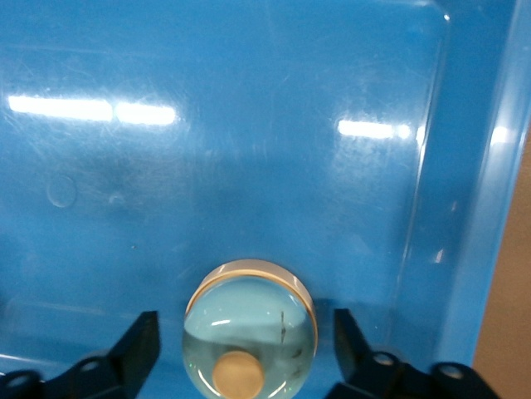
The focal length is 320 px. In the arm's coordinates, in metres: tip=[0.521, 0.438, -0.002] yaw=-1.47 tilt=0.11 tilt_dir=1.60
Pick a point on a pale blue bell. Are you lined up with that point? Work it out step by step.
Pale blue bell: pixel (249, 332)
Where the gripper would land: (246, 317)
Gap right in the image ≈ 0.007 m
Gap up in the image ≈ 0.011 m (measured parallel to the ground, though from here the point appears below the landing spot)
Image right, in the arm's axes = (cos(yaw), sin(yaw)) = (cos(-1.47), sin(-1.47)) = (0.101, -0.995)
Image up, in the arm's axes = (-sin(yaw), cos(yaw)) = (0.995, 0.101)
Move = gap right × image right + gap up × image up = 0.007 × (0.101, -0.995) + 0.011 × (0.995, 0.101) = (0.012, -0.006) m
Target = tip + move = (0.521, 0.438) + (0.012, -0.006) = (0.533, 0.432) m
Distance to move = √(0.012² + (-0.006)²) = 0.013 m
Lined up (within 0.02 m)? 0.013 < 0.02, so yes
